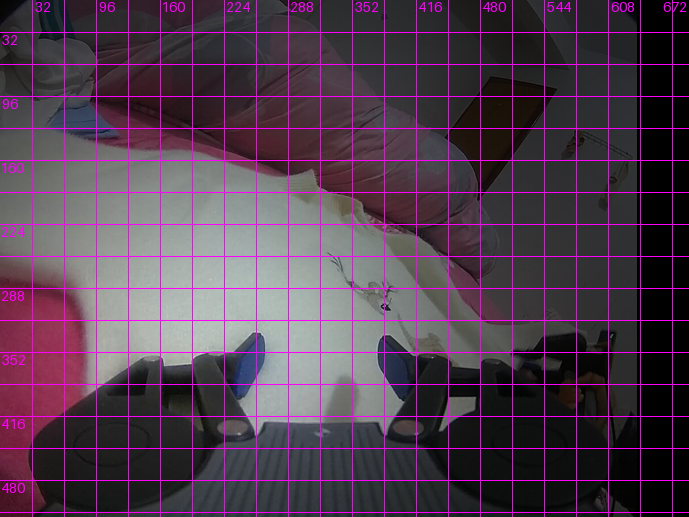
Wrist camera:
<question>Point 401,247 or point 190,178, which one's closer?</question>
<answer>point 190,178</answer>
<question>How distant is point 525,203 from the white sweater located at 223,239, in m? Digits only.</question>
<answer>1.939</answer>
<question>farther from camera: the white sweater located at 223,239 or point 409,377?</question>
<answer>white sweater located at 223,239</answer>
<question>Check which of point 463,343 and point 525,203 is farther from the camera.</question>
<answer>point 525,203</answer>
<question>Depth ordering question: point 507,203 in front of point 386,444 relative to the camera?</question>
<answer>nope</answer>
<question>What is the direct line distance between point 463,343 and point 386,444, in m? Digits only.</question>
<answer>0.334</answer>
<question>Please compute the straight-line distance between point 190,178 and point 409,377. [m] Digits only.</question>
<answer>0.211</answer>
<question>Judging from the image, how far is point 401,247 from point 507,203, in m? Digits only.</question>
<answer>1.685</answer>
